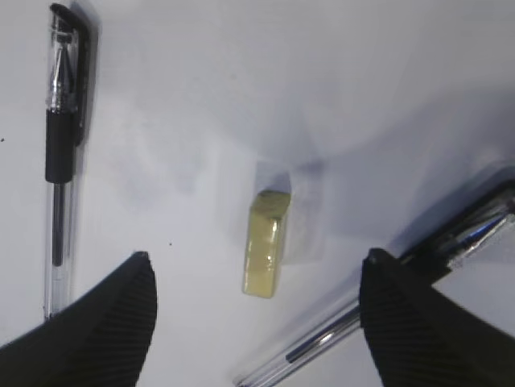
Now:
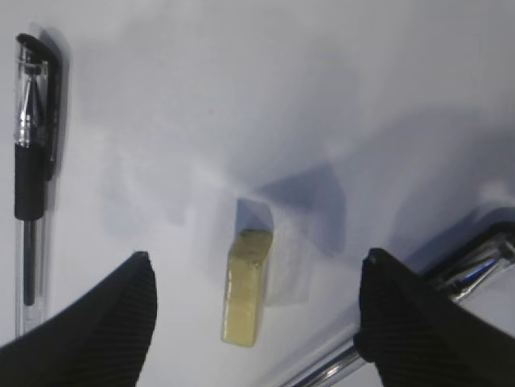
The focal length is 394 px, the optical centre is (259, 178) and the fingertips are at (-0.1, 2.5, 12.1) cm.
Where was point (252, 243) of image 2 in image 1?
[271, 202]
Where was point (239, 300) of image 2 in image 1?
[259, 254]
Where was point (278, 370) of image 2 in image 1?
[295, 325]
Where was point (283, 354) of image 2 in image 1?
[298, 310]
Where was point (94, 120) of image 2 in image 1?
[121, 88]
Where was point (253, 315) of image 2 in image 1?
[273, 268]
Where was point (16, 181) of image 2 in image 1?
[47, 145]
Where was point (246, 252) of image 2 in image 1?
[266, 209]
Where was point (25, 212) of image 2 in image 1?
[55, 175]
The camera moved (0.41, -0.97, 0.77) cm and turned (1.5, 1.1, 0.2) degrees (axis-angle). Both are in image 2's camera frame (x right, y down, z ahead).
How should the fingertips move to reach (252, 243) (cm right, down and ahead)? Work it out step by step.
Same point in image 1: (271, 202)
Lens distortion: small
With the camera's turn undone = (271, 202) rotated by (-1.5, -1.1, -0.2) degrees = (264, 212)
Disparity in y = 212 − 243 = -31 px
Pixels from centre = 212 − 178 = 34 px
Depth = (focal length × move down − pixels from centre × move ahead) / disparity = (394 × (-0.97) − 34 × 0.77) / (-31) = (-382.18 − 26.18) / (-31) = -408.36 / (-31) = 13.2 cm
Right of the camera = (x − centre x) × depth / focal length = (252 − 259) × 13.2 / 394 = -0.2 cm
Down from the camera = (y − centre y) × depth / focal length = (243 − 178) × 13.2 / 394 = 2.2 cm
From the fingertips = (right, down, depth) − fingertips = (-0.2, 2.2, 13.2) − (-0.1, 2.5, 12.1) = (-0.1, -0.3, 1.1) cm
Between the fingers? maybe
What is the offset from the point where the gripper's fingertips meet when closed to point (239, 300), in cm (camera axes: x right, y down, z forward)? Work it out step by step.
Same point in image 1: (259, 254)
Lens distortion: small
With the camera's turn undone = (259, 254) rotated by (-1.5, -1.1, -0.2) degrees = (252, 265)
Disparity in y = 265 − 300 = -35 px
Pixels from centre = 265 − 178 = 87 px
Depth = (focal length × move down − pixels from centre × move ahead) / disparity = (394 × (-0.97) − 87 × 0.77) / (-35) = (-382.18 − 66.99) / (-35) = -449.17 / (-35) = 12.8 cm
Right of the camera = (x − centre x) × depth / focal length = (239 − 259) × 12.8 / 394 = -0.6 cm
Down from the camera = (y − centre y) × depth / focal length = (300 − 178) × 12.8 / 394 = 4.0 cm
From the fingertips = (right, down, depth) − fingertips = (-0.6, 4.0, 12.8) − (-0.1, 2.5, 12.1) = (-0.5, 1.5, 0.7) cm
Between the fingers? maybe
